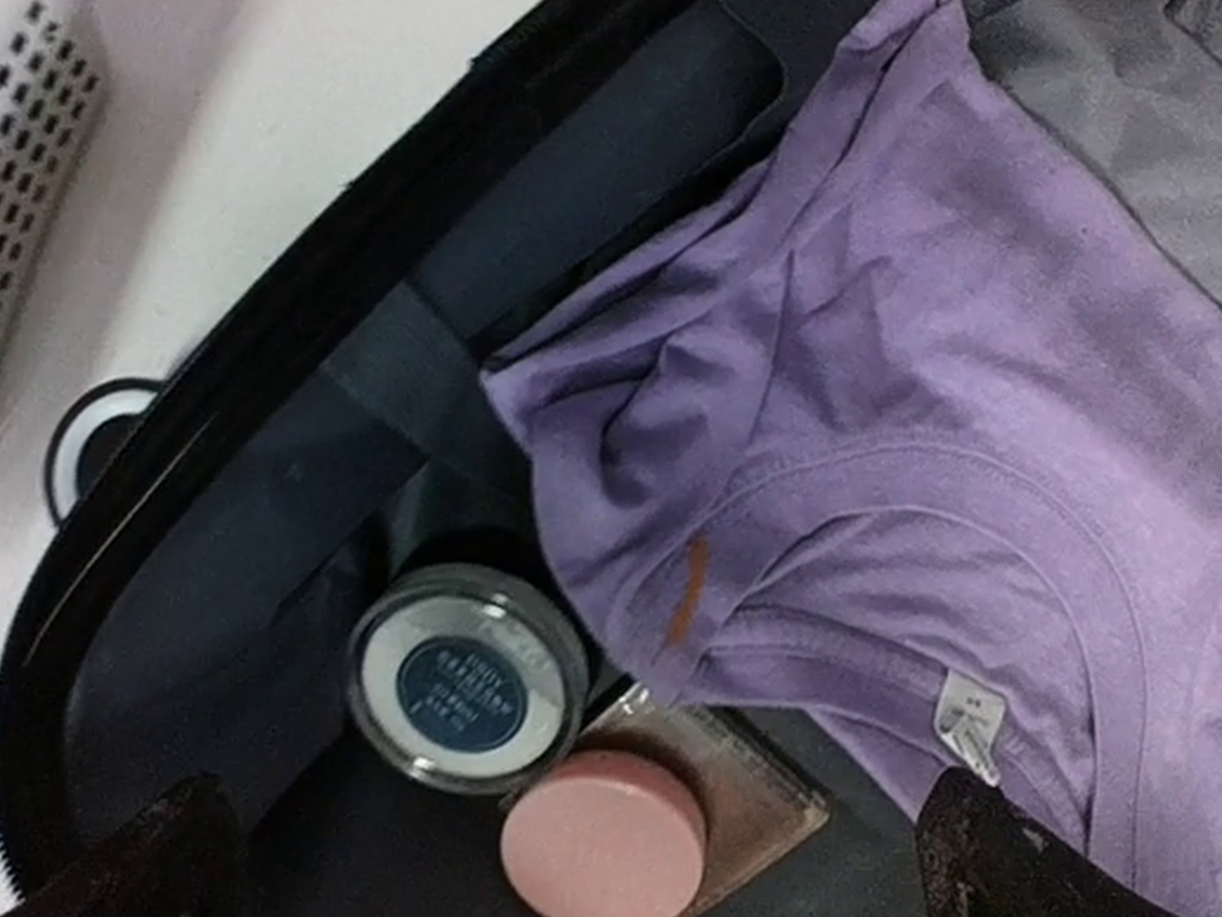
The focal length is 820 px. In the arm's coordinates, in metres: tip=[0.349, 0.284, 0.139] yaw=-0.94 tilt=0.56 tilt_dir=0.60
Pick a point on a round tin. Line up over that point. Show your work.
Round tin: pixel (466, 677)
Where the gripper would land: (568, 673)
Offset right in the picture ≈ -0.026 m
Offset up in the picture ≈ -0.001 m
Picture right, in the arm's axes = (cos(yaw), sin(yaw)) = (cos(-0.94), sin(-0.94)) = (0.590, -0.808)
Picture up, in the arm's axes = (-sin(yaw), cos(yaw)) = (0.808, 0.590)
Move = offset right * picture right + offset up * picture up = -0.026 * (0.590, -0.808) + (-0.001) * (0.808, 0.590) = (-0.016, 0.020) m
Goal = tip + move = (0.349, 0.284) + (-0.016, 0.020) = (0.333, 0.304) m
Distance to move = sqrt((-0.016)^2 + 0.020^2) = 0.026 m
Lined up before moving (within 0.02 m)? 0.026 >= 0.02, so no
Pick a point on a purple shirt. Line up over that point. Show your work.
Purple shirt: pixel (941, 398)
Where the gripper would land: (568, 673)
Offset right in the picture ≈ 0.106 m
Offset up in the picture ≈ 0.069 m
Picture right, in the arm's axes = (cos(yaw), sin(yaw)) = (cos(-0.94), sin(-0.94)) = (0.590, -0.808)
Picture up, in the arm's axes = (-sin(yaw), cos(yaw)) = (0.808, 0.590)
Move = offset right * picture right + offset up * picture up = 0.106 * (0.590, -0.808) + 0.069 * (0.808, 0.590) = (0.118, -0.045) m
Goal = tip + move = (0.349, 0.284) + (0.118, -0.045) = (0.467, 0.239) m
Distance to move = sqrt(0.118^2 + (-0.045)^2) = 0.126 m
Lined up before moving (within 0.02 m)? 0.126 >= 0.02, so no
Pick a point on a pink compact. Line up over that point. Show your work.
Pink compact: pixel (601, 842)
Where the gripper would land: (568, 673)
Offset right in the picture ≈ 0.008 m
Offset up in the picture ≈ -0.047 m
Picture right, in the arm's axes = (cos(yaw), sin(yaw)) = (cos(-0.94), sin(-0.94)) = (0.590, -0.808)
Picture up, in the arm's axes = (-sin(yaw), cos(yaw)) = (0.808, 0.590)
Move = offset right * picture right + offset up * picture up = 0.008 * (0.590, -0.808) + (-0.047) * (0.808, 0.590) = (-0.033, -0.034) m
Goal = tip + move = (0.349, 0.284) + (-0.033, -0.034) = (0.316, 0.250) m
Distance to move = sqrt((-0.033)^2 + (-0.034)^2) = 0.047 m
Lined up before moving (within 0.02 m)? 0.047 >= 0.02, so no
